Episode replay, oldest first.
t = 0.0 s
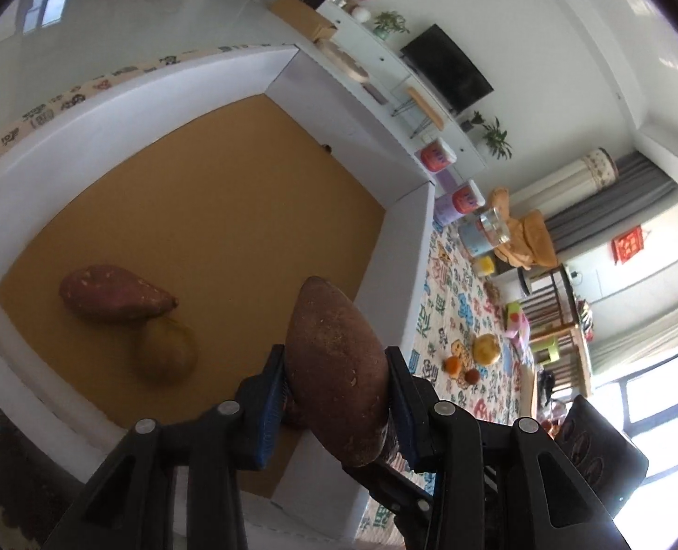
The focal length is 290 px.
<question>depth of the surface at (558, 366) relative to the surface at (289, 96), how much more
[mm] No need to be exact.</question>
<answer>roughly 2283 mm</answer>
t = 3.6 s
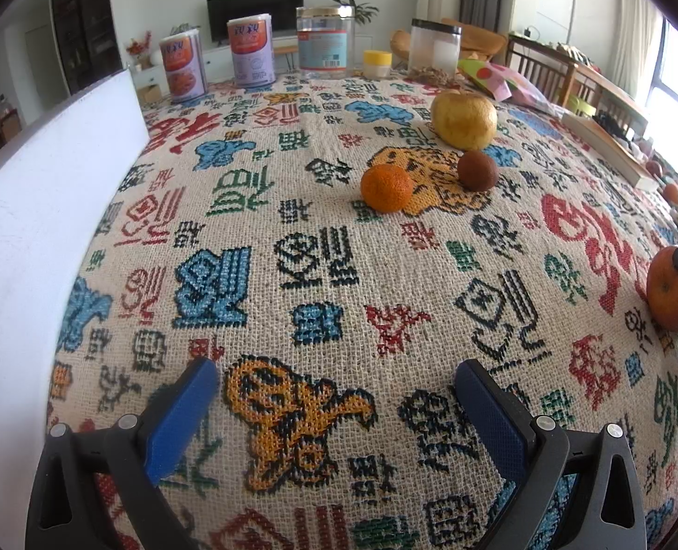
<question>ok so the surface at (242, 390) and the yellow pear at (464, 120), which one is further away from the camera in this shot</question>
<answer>the yellow pear at (464, 120)</answer>
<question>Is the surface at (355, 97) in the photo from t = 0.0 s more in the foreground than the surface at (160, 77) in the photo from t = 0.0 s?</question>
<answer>no</answer>
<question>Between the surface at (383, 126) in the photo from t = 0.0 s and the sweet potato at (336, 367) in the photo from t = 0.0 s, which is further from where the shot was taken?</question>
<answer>the surface at (383, 126) in the photo from t = 0.0 s</answer>
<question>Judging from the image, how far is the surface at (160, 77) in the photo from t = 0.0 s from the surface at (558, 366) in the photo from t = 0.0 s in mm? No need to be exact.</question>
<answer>roughly 4015 mm</answer>
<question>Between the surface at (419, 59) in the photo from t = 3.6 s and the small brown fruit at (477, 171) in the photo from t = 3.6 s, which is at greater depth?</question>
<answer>the surface at (419, 59) in the photo from t = 3.6 s</answer>
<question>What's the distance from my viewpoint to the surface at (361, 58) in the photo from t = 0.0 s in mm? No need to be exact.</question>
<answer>roughly 2205 mm</answer>
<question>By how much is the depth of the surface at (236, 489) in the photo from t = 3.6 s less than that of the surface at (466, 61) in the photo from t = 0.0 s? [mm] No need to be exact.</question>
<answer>1900 mm</answer>
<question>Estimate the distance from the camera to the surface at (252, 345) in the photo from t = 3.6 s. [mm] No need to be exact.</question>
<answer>roughly 118 mm</answer>
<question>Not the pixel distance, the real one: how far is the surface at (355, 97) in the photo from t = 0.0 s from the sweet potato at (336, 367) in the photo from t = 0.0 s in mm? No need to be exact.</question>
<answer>roughly 392 mm</answer>
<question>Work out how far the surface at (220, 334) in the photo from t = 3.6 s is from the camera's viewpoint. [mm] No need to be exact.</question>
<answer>roughly 121 mm</answer>
